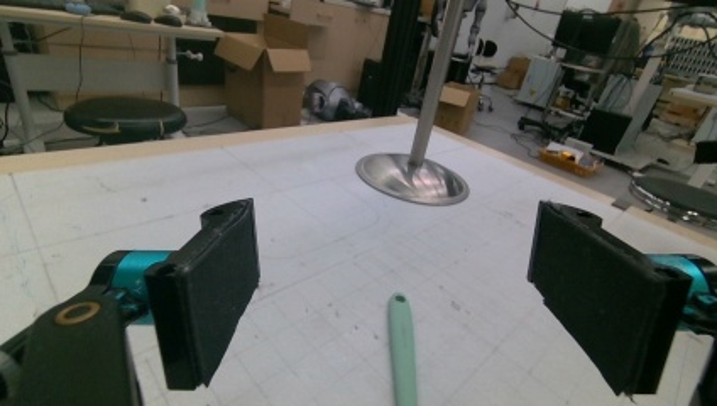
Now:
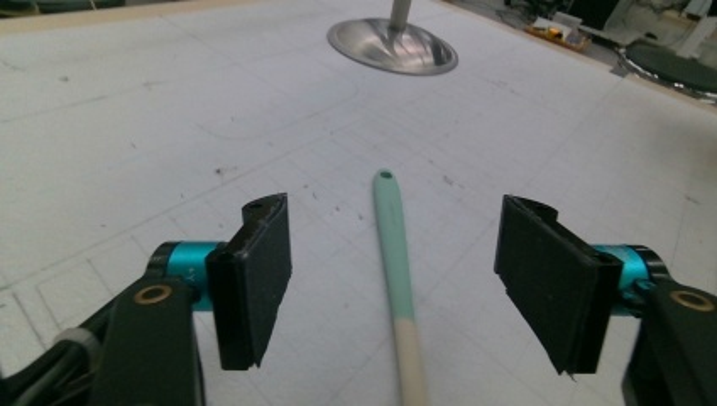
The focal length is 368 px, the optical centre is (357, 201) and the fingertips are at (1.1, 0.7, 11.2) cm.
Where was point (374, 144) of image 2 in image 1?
[391, 269]
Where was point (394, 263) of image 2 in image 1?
[404, 383]
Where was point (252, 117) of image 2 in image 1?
[289, 239]
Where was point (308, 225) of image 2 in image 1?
[330, 342]
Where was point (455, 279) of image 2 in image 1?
[459, 404]
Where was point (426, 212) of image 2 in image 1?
[435, 335]
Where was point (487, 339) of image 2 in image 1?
out of view
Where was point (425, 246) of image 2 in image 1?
[432, 368]
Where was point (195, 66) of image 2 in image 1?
[245, 192]
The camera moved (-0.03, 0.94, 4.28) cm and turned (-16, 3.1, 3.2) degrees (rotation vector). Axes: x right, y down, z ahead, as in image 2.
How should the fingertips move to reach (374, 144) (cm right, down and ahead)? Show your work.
In image 1: (391, 269)
Lens distortion: small
Corrected for the turn = (391, 269) rotated by (16, -3.1, -3.2) degrees = (371, 164)
Shift in y = 164 − 144 = 20 px
Pixels from centre = 164 − 201 = -37 px
Depth = (focal length × move down − pixels from centre × move ahead) / shift = (368 × 0.94 − (-37) × 4.28) / 20 = (345.92 − (-158.36)) / 20 = 504.28 / 20 = 25.2 cm
Right of the camera = (x − centre x) × depth / focal length = (374 − 357) × 25.2 / 368 = 1.2 cm
Down from the camera = (y − centre y) × depth / focal length = (144 − 201) × 25.2 / 368 = -3.9 cm
Offset = (right, down, depth) − fingertips = (1.2, -3.9, 25.2) − (1.1, 0.7, 11.2) = (0.1, -4.6, 14.0) cm
If I closed now, would that point be between the fingertips? no
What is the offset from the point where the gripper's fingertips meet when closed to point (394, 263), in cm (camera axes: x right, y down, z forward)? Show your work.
In image 1: (404, 383)
Lens distortion: small
Corrected for the turn = (404, 383) rotated by (16, -3.1, -3.2) degrees = (387, 265)
Shift in x = 387 − 394 = -7 px, too small to triangulate
Depth by eye ≈ 18.2 cm
Right of the camera = (x − centre x) × depth / focal length = (394 − 357) × 18.2 / 368 = 1.8 cm
Down from the camera = (y − centre y) × depth / focal length = (263 − 201) × 18.2 / 368 = 3.1 cm
Offset = (right, down, depth) − fingertips = (1.8, 3.1, 18.2) − (1.1, 0.7, 11.2) = (0.7, 2.4, 7.0) cm
If I closed now, would that point be between the fingertips? no
